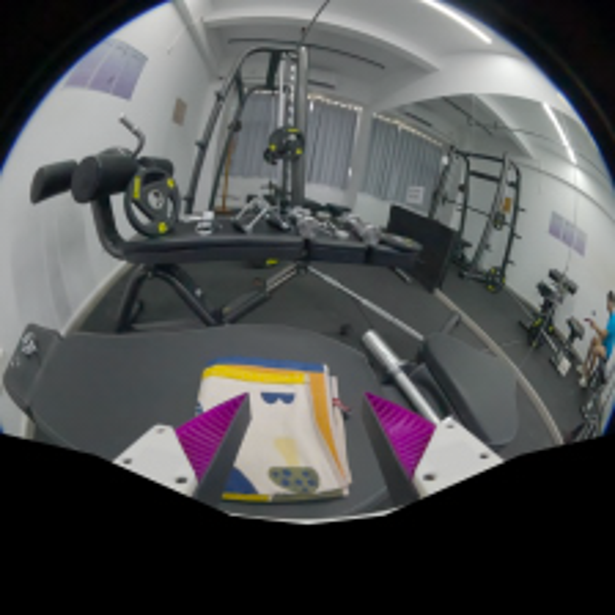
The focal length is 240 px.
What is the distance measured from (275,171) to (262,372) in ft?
14.704

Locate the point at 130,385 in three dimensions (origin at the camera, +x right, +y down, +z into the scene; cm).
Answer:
(-26.9, 12.0, 27.3)

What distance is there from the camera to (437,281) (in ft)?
7.341

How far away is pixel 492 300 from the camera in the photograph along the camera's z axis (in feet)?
8.785

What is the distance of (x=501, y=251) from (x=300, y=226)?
15.338 ft

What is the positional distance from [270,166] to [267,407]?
4.551 metres

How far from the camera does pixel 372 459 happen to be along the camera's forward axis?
25.6 cm

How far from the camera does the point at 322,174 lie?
4245 mm

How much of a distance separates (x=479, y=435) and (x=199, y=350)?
1.769 feet

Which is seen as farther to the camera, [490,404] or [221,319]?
[221,319]

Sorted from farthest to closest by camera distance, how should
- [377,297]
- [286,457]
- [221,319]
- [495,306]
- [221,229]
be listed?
1. [495,306]
2. [377,297]
3. [221,319]
4. [221,229]
5. [286,457]

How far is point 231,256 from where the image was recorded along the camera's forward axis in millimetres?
730

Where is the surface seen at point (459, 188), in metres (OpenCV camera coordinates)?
(3.426, -2.671, 4.100)

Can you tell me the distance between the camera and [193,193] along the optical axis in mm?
1845

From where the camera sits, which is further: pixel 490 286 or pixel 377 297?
pixel 490 286

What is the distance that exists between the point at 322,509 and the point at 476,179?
602.2 centimetres

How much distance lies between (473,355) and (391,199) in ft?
16.978

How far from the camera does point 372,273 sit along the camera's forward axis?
2472 millimetres

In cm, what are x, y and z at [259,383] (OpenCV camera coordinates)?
(-6.8, 10.7, 32.2)

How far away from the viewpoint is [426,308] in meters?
1.968

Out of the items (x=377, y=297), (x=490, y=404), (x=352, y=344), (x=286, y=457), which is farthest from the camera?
(x=377, y=297)

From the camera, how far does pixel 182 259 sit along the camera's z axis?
0.677m
